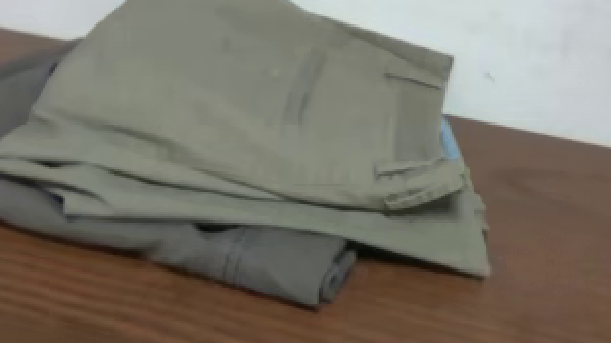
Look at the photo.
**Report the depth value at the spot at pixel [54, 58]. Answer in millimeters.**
That's 528 millimeters.

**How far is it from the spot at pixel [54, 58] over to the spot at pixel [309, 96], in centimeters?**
I get 19.8 centimeters.

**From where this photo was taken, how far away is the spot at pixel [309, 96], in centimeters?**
The depth is 48.3 centimeters.

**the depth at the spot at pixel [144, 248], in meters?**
It's 0.365 meters away.

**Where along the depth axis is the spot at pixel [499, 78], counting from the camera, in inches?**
Maybe 22.5 inches.

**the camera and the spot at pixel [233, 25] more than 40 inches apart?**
No

